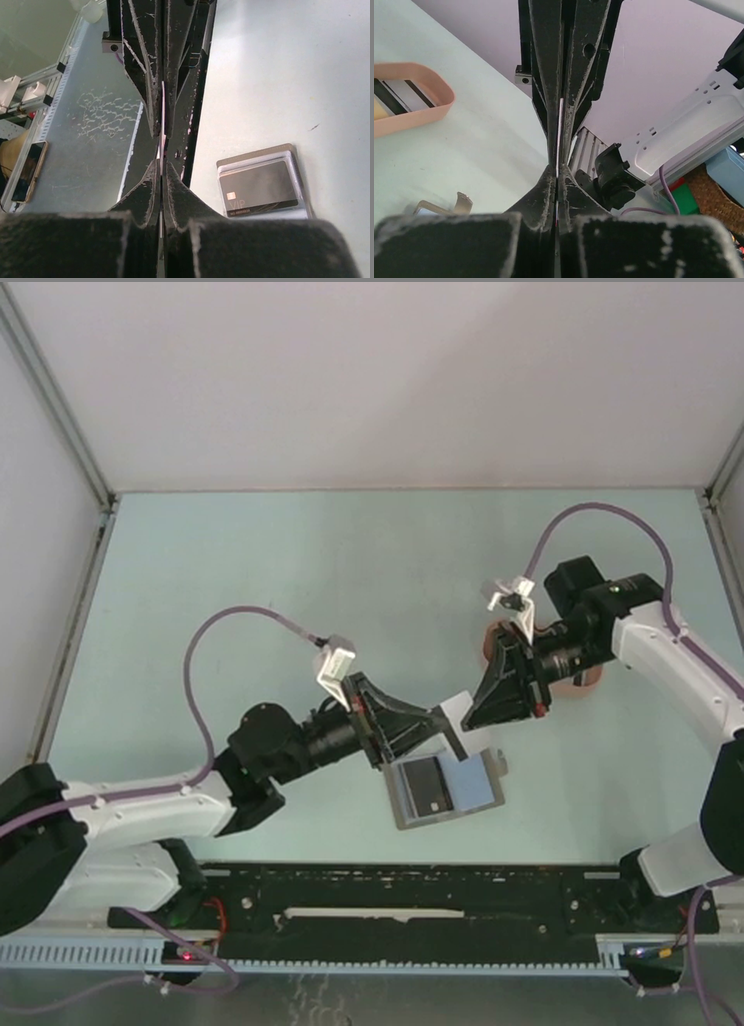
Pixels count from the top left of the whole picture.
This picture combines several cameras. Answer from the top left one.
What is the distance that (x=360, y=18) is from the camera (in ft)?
1.18

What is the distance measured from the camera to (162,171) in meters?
0.13

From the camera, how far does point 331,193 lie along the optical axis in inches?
11.52

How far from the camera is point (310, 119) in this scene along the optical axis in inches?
13.29

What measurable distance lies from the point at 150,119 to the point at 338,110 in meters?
0.27

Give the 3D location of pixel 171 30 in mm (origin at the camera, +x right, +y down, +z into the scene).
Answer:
(-8, -62, 142)

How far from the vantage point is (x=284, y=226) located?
34 millimetres

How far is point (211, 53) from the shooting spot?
0.48 meters

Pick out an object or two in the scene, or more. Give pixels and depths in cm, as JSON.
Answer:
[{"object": "card holder", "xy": [255, 157], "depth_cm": 34.3}]

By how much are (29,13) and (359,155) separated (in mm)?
1501

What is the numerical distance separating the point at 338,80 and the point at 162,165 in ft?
1.01

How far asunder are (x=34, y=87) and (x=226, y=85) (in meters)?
0.69

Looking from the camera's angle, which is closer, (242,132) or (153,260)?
(153,260)

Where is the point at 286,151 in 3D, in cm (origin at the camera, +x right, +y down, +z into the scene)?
(12.7, 1.6, 32.5)

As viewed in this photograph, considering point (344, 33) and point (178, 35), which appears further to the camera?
point (344, 33)

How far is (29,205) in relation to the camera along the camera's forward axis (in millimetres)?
566

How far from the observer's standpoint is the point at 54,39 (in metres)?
1.35

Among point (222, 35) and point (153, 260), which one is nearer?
point (153, 260)
